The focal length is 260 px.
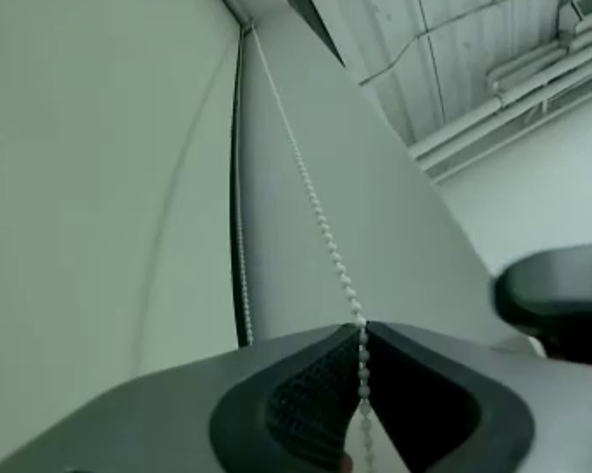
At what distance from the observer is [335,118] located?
1.201 feet

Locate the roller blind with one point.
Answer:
(0, 100)

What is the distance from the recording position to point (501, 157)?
1619 millimetres

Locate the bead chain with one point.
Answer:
(311, 182)

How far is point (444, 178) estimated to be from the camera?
186.4 cm

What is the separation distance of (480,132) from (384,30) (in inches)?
39.41

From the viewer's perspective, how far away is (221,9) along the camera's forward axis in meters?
0.76

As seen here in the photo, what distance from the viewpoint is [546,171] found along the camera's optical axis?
139.1 cm

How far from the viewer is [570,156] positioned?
127.9 centimetres

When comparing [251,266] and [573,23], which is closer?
[251,266]

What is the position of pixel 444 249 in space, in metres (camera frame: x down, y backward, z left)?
(0.015, -0.211, -0.133)

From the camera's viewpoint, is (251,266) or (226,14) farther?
(226,14)

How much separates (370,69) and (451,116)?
0.92m

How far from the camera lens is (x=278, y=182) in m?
0.37

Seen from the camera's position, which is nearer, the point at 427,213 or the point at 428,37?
the point at 427,213

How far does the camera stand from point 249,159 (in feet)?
1.42

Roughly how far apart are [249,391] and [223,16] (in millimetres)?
1084

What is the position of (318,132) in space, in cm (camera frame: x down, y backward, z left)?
(-15.6, -37.1, -2.9)

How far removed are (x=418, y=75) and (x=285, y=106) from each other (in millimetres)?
1601
